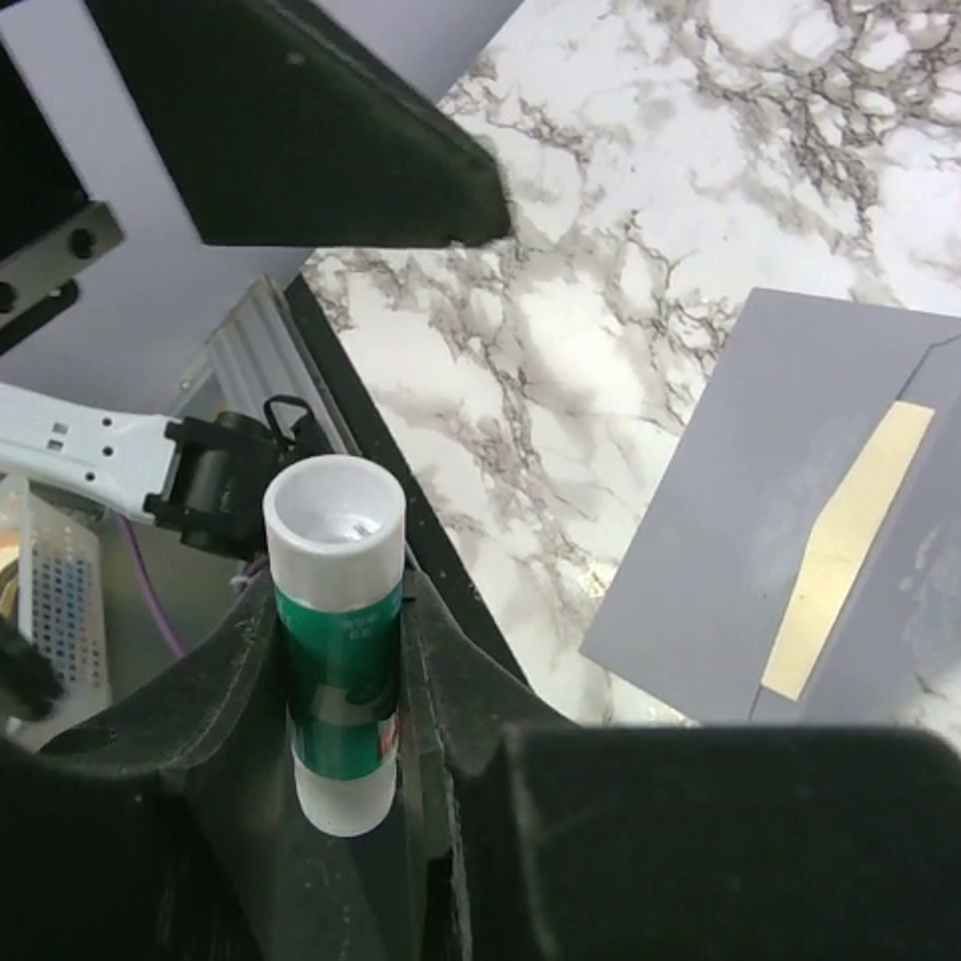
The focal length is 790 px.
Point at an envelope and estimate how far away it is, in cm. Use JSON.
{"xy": [755, 501], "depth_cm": 39.1}
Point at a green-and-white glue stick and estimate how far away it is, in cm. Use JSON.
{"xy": [335, 641], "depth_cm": 11.6}
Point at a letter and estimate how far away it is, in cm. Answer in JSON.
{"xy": [845, 551], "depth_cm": 35.7}
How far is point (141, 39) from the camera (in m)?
0.133
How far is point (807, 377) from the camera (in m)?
0.391
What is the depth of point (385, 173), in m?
0.123
